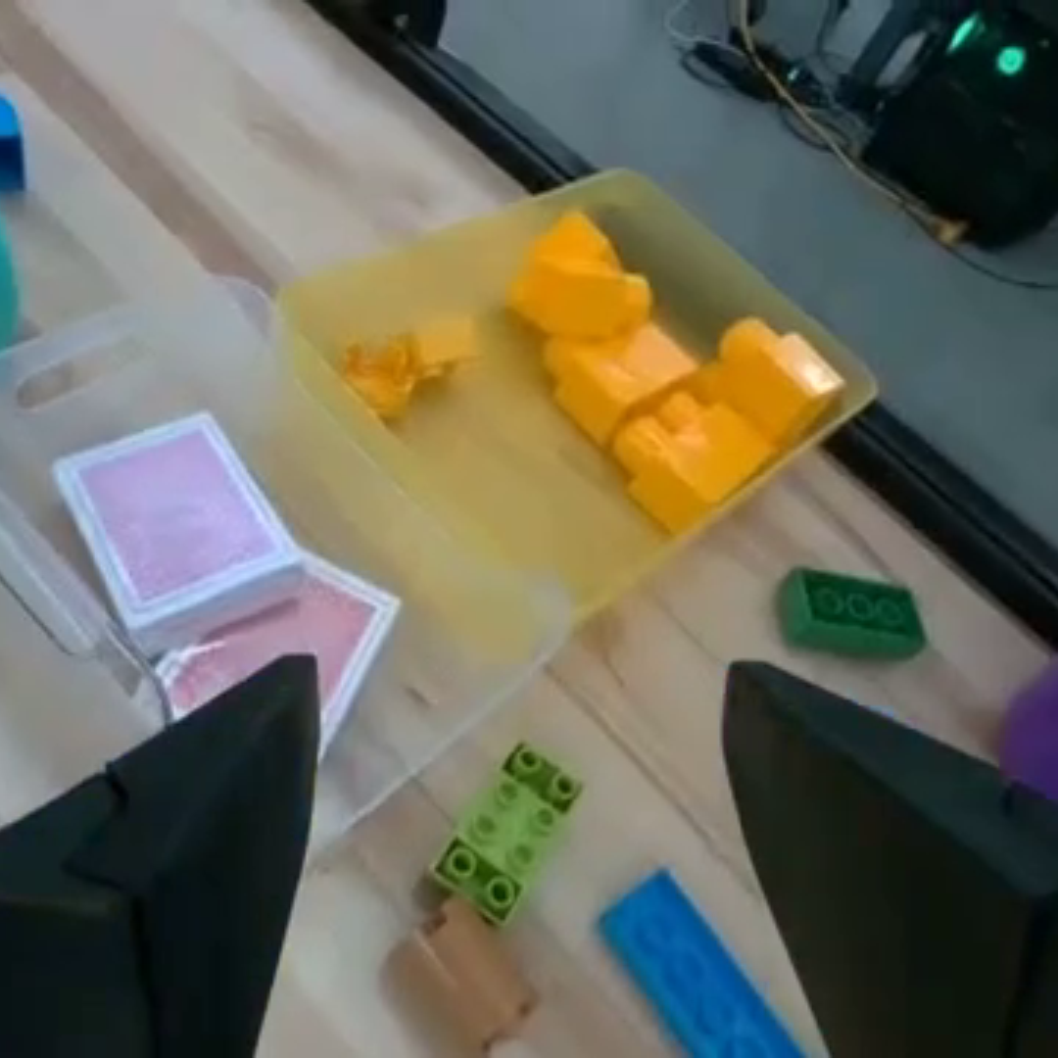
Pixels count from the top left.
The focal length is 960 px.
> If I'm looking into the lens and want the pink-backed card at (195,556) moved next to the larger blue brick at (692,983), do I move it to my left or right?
Left.
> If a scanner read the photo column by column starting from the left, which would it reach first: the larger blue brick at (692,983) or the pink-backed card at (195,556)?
The pink-backed card.
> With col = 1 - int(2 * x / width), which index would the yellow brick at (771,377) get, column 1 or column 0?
Column 0.
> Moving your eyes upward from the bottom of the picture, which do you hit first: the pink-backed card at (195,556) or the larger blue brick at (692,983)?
The larger blue brick.
